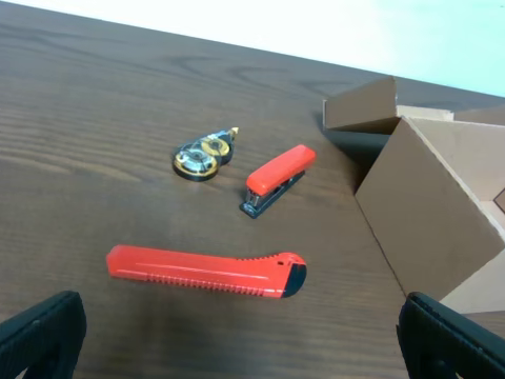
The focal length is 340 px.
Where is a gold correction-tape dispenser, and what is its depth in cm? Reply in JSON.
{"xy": [204, 157], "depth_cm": 33.4}
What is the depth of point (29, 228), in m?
0.255
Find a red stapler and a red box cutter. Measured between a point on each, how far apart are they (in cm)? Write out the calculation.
Red stapler: at (276, 179), depth: about 29.4 cm
Red box cutter: at (205, 271), depth: about 24.6 cm
Difference in the image plane: about 8.7 cm
Depth difference = 29.4 - 24.6 = 4.8 cm
Straight-line distance = sqrt(difference in the image plane^2 + depth difference^2) = sqrt(8.7^2 + 4.8^2) = 9.9 cm
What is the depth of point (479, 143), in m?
0.332
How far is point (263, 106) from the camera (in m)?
0.454
